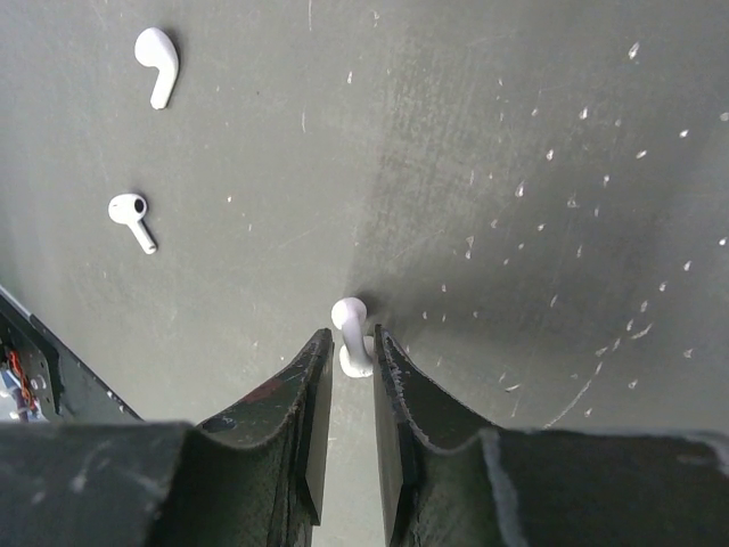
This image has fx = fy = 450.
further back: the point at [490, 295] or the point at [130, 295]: The point at [130, 295]
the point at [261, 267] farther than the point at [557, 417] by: 58 mm
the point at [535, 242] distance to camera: 122 mm
